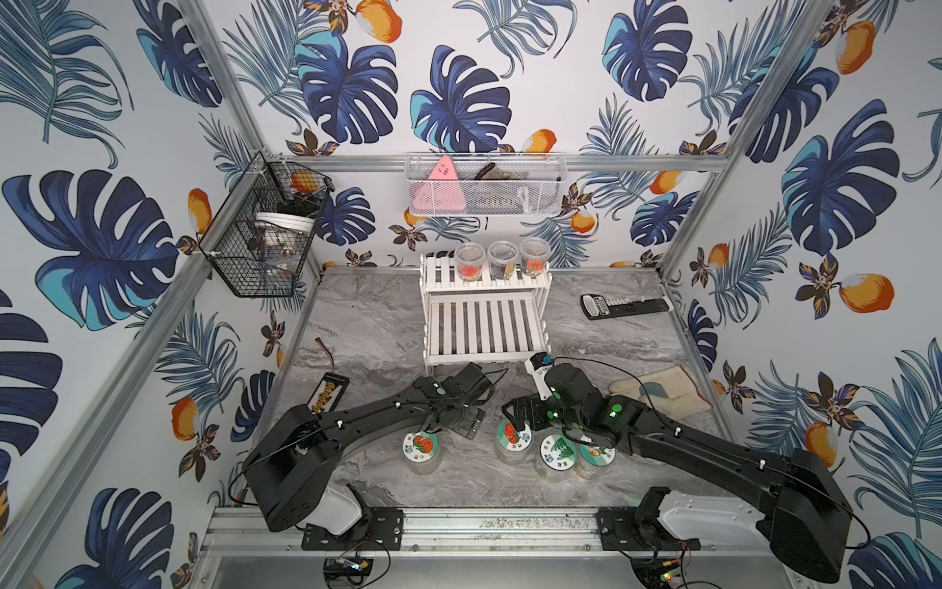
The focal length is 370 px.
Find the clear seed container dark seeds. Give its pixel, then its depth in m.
(503, 254), 0.801 m
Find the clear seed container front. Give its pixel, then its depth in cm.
(469, 256), 79.5 cm
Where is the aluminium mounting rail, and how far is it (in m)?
(428, 529), 0.771 m
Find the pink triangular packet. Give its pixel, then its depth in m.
(442, 191), 0.962 m
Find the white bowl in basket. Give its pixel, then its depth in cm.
(293, 222), 81.3 cm
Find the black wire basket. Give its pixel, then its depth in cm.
(256, 247), 94.4 cm
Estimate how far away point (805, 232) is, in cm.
74.3
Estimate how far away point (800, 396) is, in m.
0.747
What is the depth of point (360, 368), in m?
1.007
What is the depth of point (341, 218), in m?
1.118
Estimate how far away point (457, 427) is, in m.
0.769
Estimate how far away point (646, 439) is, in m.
0.538
